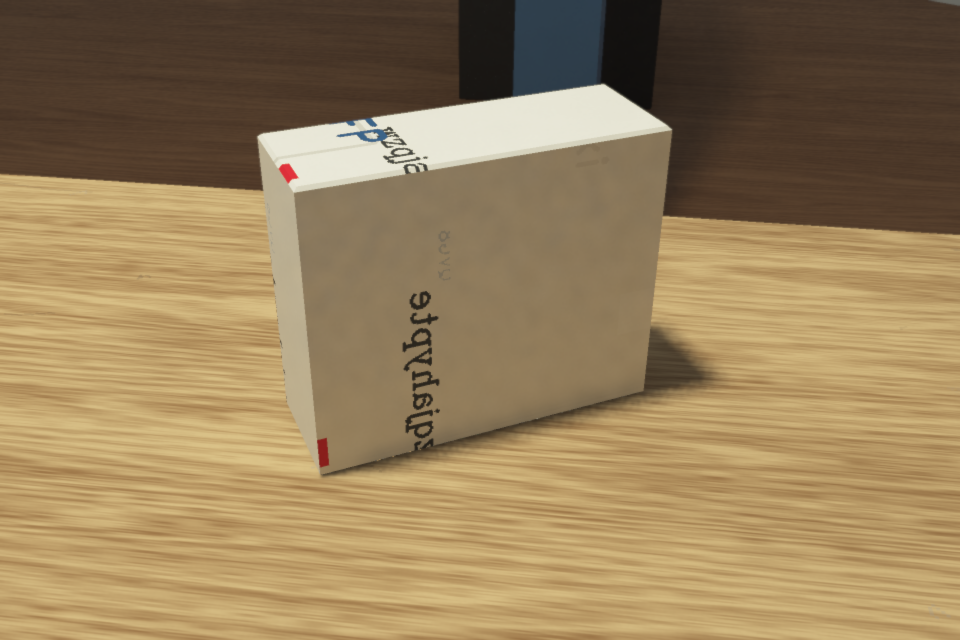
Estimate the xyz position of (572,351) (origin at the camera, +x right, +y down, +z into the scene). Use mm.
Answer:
(22, 7, 248)

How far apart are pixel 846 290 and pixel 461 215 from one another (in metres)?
0.14

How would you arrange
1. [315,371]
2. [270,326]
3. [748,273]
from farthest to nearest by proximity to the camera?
[748,273] → [270,326] → [315,371]

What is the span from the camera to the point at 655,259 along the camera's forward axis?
0.24m

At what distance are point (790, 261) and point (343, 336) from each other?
0.532 feet

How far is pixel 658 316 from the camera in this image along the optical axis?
11.65 inches

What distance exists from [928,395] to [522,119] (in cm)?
12.5

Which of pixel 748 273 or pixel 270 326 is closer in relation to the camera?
pixel 270 326

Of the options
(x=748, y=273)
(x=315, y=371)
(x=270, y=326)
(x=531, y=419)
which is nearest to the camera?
(x=315, y=371)

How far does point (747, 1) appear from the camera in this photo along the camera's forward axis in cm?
286.4

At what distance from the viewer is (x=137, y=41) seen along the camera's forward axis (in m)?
2.53

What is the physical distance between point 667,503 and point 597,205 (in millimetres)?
66

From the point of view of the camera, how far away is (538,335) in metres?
0.24

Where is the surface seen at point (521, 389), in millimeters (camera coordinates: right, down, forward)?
(10, 16, 248)

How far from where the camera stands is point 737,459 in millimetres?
243

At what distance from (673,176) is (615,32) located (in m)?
0.38

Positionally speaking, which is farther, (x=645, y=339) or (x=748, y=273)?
(x=748, y=273)

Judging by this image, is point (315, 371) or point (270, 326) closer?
point (315, 371)

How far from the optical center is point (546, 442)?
248 mm

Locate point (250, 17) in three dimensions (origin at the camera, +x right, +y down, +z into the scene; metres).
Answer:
(-0.585, -0.771, 2.701)

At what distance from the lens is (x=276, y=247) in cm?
22.9

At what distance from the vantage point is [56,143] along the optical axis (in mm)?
1997
